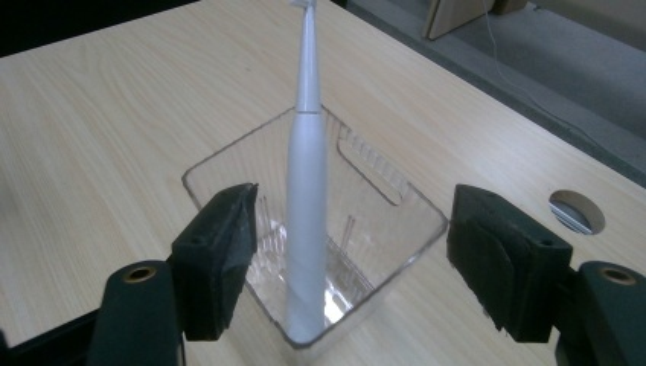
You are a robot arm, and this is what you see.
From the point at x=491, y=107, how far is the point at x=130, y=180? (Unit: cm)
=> 40.1
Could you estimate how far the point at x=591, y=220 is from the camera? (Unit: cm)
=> 31.7
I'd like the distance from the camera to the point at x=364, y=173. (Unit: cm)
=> 19.5
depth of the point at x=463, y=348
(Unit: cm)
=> 23.2
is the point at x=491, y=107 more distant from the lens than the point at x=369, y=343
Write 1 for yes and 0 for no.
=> 1
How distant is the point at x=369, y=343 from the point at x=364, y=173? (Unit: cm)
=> 12.3
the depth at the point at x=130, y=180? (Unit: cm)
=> 29.6
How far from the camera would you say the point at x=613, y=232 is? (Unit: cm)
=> 30.0
